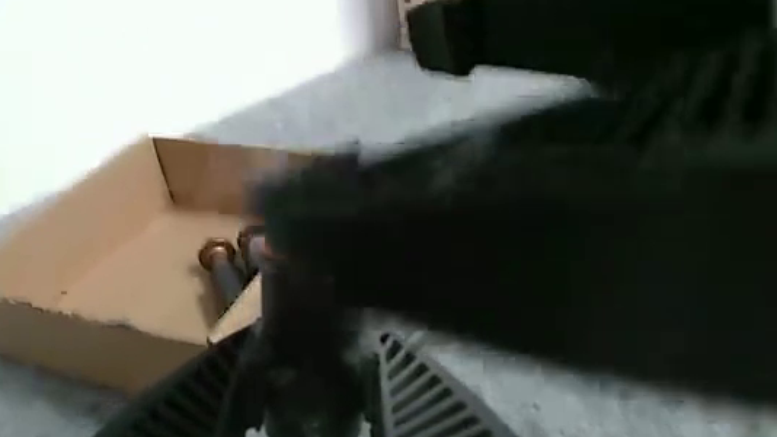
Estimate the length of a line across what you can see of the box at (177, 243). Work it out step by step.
Physical size ≈ 18.6 cm
Endpoints: (12, 361), (301, 155)
Size in the image = sqrt((301 - 12)^2 + (361 - 155)^2) = 355 px
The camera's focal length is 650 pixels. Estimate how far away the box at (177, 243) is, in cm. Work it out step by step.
Depth = focal length * physical size / size in the image = 650 * 18.6 / 355 = 34.1 cm
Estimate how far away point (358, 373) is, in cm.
11.6
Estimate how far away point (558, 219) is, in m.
0.049
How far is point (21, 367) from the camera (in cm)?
32.7
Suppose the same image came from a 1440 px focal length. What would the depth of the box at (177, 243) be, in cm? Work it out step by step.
Depth = focal length * physical size / size in the image = 1440 * 18.6 / 355 = 75.4 cm
